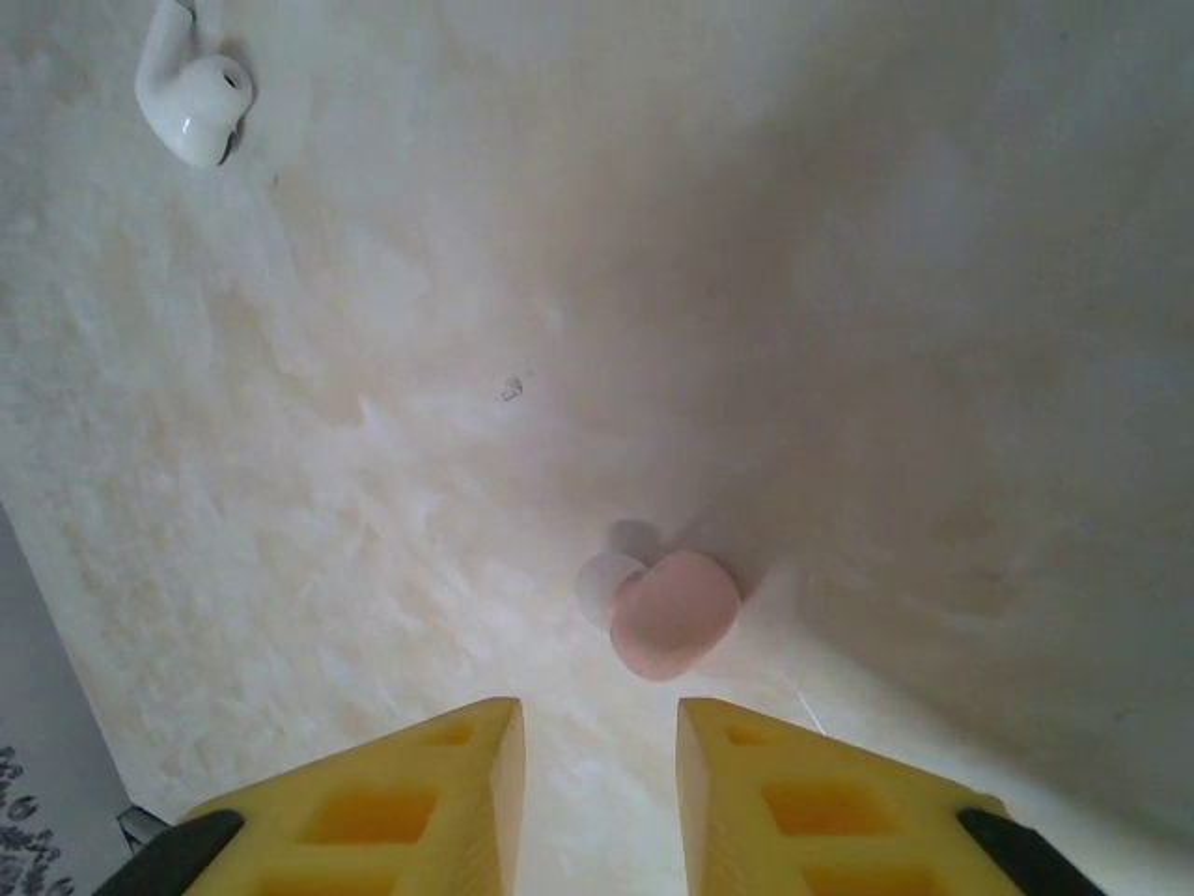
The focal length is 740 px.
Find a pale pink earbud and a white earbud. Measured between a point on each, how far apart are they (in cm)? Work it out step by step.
Pale pink earbud: pixel (672, 613), depth ≈ 10.5 cm
White earbud: pixel (193, 90), depth ≈ 14.1 cm
Offset in the image plane ≈ 12.9 cm
Depth offset = 14.1 − 10.5 = 3.6 cm
Straight-line distance = √(offset in the image plane² + depth offset²) = √(12.9² + 3.6²) = 13.4 cm
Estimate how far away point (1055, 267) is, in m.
0.071
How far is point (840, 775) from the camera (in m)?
0.070
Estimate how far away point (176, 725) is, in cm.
32.9
